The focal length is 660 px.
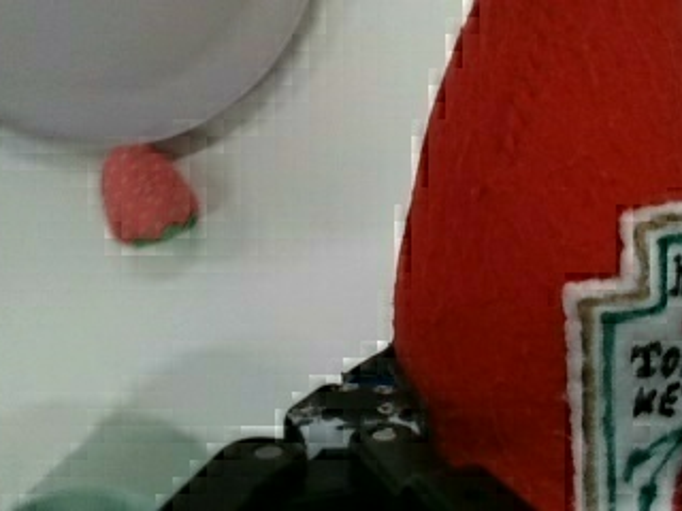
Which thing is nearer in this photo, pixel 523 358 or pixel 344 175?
pixel 523 358

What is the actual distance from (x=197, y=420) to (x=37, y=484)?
88mm

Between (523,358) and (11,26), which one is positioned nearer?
(523,358)

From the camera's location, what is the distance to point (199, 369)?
0.354 metres

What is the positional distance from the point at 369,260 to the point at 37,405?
0.621ft

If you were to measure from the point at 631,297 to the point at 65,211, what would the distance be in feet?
1.057

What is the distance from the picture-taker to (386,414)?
11.9 cm

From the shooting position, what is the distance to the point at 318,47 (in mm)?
367

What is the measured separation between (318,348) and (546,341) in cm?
23.0

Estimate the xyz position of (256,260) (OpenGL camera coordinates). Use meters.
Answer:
(-0.045, -0.003, -0.359)

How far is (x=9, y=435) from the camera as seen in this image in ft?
1.181

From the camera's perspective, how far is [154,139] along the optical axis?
357 millimetres

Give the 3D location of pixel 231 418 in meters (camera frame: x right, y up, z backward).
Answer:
(-0.056, -0.084, -0.348)

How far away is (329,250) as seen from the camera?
0.356m

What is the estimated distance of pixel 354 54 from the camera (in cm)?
36.6

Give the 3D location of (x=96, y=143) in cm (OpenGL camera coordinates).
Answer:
(-12.9, 5.9, -36.1)

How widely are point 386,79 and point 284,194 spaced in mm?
85

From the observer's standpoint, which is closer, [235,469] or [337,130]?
[235,469]

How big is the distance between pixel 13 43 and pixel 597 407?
1.164 feet

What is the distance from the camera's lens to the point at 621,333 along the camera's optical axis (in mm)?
123

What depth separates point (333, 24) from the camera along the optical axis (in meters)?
0.367
